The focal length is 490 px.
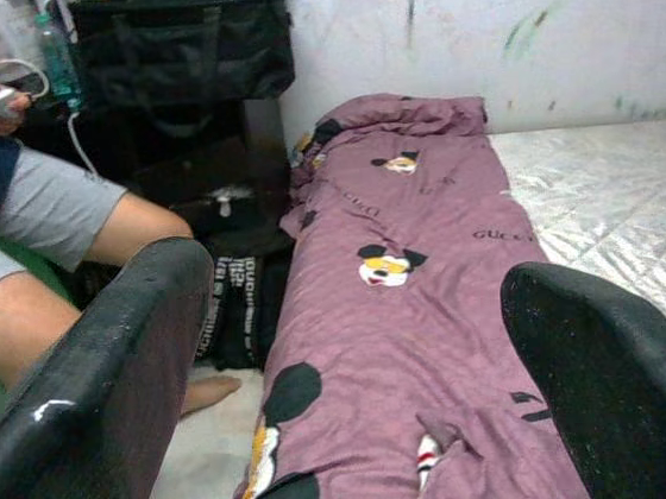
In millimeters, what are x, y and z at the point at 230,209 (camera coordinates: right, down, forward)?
(-255, -98, 1192)

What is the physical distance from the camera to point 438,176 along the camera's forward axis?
109.1 centimetres

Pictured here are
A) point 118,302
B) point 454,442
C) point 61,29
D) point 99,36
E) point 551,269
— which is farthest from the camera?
point 61,29

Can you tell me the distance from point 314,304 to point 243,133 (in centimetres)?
51.2

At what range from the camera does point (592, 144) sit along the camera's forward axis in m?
1.257

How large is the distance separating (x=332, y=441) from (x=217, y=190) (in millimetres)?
785

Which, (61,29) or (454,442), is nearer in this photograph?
(454,442)

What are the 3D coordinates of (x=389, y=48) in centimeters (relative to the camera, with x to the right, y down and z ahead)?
(15.5, -55.8, 132.6)

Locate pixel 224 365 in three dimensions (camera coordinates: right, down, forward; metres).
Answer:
(-0.268, 0.284, 1.187)

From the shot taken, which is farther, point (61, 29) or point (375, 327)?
point (61, 29)

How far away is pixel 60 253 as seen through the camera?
83.4cm

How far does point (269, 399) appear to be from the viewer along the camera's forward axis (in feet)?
2.034

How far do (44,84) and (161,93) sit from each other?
0.410 metres

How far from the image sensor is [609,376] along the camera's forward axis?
70 mm

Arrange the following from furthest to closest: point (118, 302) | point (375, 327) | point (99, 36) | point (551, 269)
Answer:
point (99, 36), point (375, 327), point (551, 269), point (118, 302)

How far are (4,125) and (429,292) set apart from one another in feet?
2.426

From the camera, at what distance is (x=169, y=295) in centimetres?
7.8

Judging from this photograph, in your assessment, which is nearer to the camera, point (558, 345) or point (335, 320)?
point (558, 345)

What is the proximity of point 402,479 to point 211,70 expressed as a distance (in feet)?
2.745

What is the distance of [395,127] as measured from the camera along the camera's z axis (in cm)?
133.6

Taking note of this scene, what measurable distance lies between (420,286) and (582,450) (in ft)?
2.221

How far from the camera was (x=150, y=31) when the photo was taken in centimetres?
94.3

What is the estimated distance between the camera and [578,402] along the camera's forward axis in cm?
7.8
